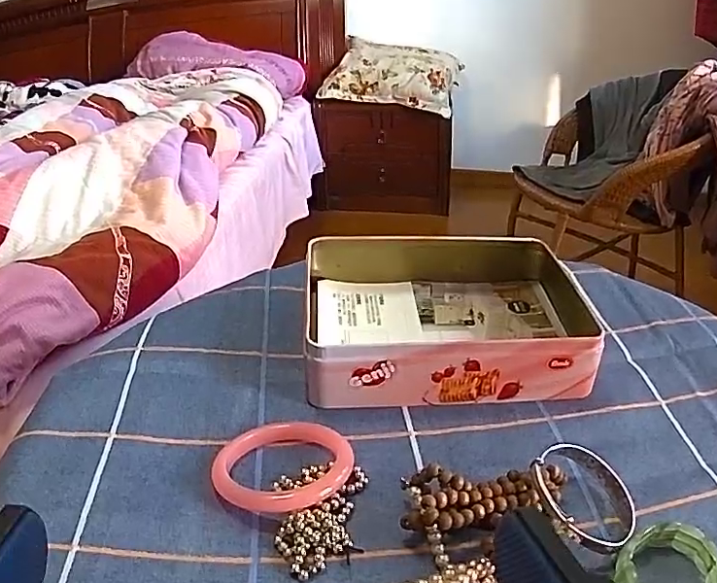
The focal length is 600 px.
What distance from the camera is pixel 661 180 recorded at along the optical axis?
4.002 ft

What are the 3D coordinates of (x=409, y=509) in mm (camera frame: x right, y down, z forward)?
(29, 114, 300)

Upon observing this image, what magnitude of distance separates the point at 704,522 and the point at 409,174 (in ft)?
6.988

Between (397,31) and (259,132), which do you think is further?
(397,31)

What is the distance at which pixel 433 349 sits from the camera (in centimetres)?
36.0

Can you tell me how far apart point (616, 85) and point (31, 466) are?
5.631 feet

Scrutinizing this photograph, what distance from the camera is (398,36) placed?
243.0cm

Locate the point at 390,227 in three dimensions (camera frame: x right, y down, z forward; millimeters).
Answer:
(123, -242, 2278)

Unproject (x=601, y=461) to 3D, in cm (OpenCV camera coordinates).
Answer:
(14.9, 9.7, 32.8)

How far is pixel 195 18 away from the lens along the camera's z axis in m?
2.260

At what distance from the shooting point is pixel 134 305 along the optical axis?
2.450 ft

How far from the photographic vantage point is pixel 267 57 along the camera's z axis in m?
2.077

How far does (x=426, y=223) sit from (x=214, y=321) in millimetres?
1912

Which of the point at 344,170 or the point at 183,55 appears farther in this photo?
the point at 344,170

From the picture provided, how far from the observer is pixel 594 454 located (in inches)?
13.27

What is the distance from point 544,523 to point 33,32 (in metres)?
2.974

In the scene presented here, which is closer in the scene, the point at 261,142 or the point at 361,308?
the point at 361,308

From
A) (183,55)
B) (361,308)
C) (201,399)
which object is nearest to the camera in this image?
(201,399)

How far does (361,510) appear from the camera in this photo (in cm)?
30.0

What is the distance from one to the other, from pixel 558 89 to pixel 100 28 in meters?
2.032

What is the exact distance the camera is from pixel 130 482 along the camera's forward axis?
0.302 m

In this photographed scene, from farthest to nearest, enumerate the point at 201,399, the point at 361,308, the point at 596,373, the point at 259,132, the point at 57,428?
the point at 259,132 > the point at 361,308 > the point at 596,373 > the point at 201,399 > the point at 57,428

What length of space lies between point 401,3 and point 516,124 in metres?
0.728
